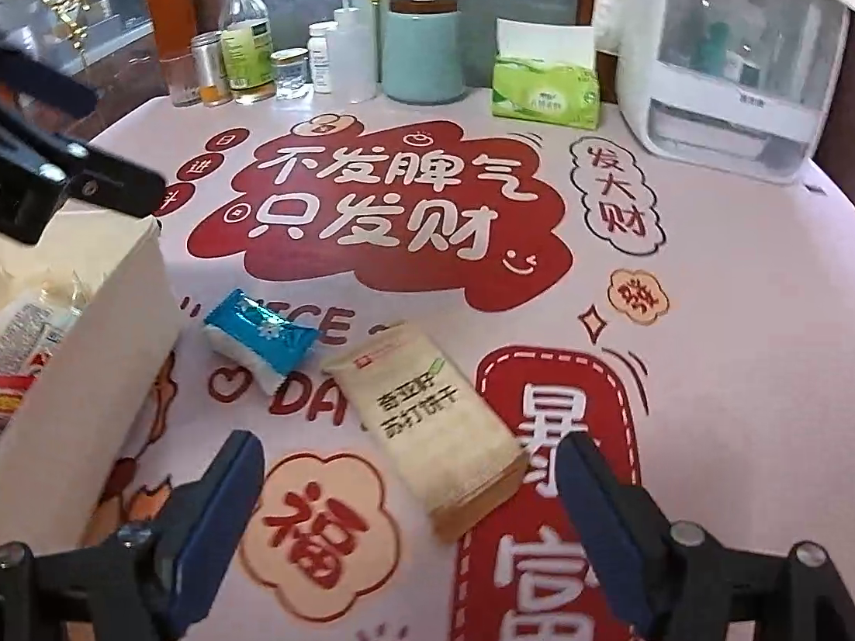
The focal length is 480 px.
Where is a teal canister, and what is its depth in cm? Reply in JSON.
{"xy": [424, 48], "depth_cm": 51.5}
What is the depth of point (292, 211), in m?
0.405
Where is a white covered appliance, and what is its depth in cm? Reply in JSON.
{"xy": [726, 40], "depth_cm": 35.9}
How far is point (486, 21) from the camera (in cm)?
58.1
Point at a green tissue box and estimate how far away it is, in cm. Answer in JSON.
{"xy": [544, 75], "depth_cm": 49.1}
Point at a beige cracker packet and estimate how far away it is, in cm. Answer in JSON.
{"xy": [427, 436], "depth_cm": 23.5}
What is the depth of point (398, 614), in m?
0.183
